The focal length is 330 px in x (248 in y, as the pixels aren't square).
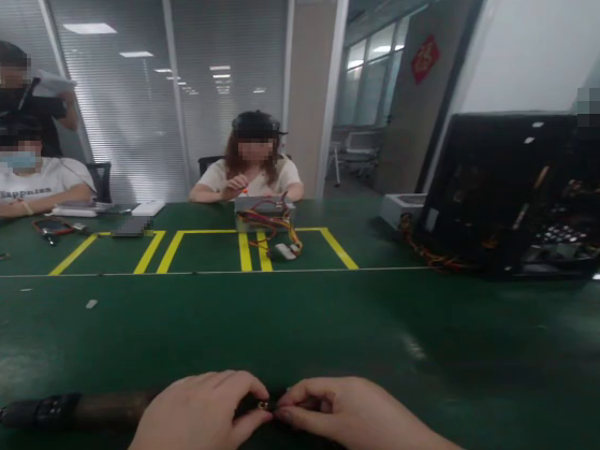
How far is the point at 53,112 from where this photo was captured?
72.84 inches

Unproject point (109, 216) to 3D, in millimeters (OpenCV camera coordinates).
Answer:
(-595, -38, 943)

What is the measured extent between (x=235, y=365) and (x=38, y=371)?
0.243 m

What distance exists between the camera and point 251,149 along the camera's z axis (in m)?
1.289

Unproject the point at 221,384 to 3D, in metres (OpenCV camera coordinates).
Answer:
(-0.069, 0.188, 0.274)

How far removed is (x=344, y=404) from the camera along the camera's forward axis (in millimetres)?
294

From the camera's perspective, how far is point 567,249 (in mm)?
698

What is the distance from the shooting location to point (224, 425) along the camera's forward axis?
0.250 meters

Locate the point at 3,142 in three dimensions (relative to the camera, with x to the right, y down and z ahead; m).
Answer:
(-1.102, -0.421, 1.064)

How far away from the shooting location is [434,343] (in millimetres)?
474

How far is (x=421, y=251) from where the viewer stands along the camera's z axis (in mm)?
775

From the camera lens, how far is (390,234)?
877 millimetres

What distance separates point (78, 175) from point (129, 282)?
2.812ft

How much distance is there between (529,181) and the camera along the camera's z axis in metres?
0.626
